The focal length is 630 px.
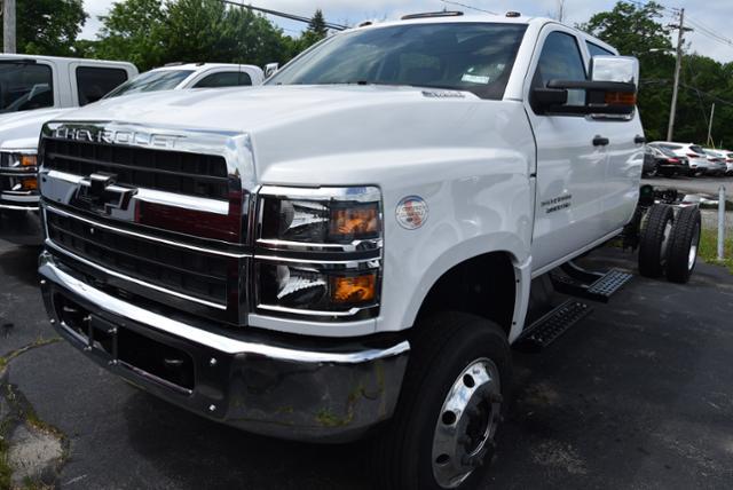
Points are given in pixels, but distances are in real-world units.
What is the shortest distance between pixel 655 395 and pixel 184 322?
9.47ft

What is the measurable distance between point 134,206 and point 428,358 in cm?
116

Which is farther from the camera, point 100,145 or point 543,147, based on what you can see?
point 543,147

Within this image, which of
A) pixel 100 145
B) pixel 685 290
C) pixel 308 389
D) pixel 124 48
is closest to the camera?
pixel 308 389

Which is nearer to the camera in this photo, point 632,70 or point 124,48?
point 632,70

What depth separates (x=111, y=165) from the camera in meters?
2.26

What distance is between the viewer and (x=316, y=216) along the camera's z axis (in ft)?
6.16

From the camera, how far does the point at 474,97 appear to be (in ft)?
8.95

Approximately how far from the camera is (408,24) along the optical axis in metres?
3.65

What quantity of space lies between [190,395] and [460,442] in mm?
1023

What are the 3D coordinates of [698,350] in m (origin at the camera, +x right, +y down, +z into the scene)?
(2.38, 0.76, 4.48)

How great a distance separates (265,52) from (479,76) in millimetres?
25313

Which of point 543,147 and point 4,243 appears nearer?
point 543,147

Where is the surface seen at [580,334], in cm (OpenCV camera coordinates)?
(161, 68, 472)

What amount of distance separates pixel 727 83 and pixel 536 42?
299 ft

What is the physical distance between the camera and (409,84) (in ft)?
10.4

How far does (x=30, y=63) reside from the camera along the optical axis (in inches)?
305

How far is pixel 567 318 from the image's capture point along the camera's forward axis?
3604mm

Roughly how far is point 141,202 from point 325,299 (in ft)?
2.52

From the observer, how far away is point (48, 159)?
2.69 metres

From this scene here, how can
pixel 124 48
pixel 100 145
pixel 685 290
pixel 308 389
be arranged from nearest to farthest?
pixel 308 389 < pixel 100 145 < pixel 685 290 < pixel 124 48

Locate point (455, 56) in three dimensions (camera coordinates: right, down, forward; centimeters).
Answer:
(46, -97, 321)

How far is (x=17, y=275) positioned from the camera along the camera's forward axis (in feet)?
18.6
